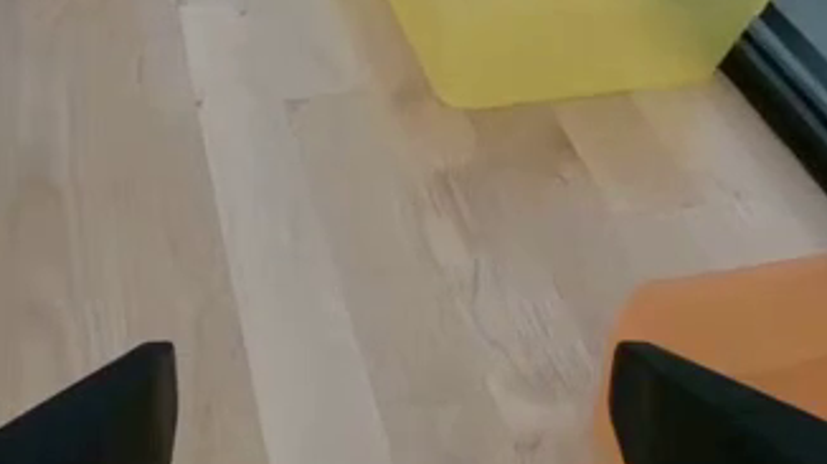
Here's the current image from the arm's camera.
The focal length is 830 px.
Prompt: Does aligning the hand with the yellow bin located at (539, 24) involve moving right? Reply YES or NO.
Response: YES

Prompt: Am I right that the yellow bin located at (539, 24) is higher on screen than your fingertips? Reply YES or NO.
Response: YES

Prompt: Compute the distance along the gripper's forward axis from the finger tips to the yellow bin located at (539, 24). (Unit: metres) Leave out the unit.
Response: 0.319

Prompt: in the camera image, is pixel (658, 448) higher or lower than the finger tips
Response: lower

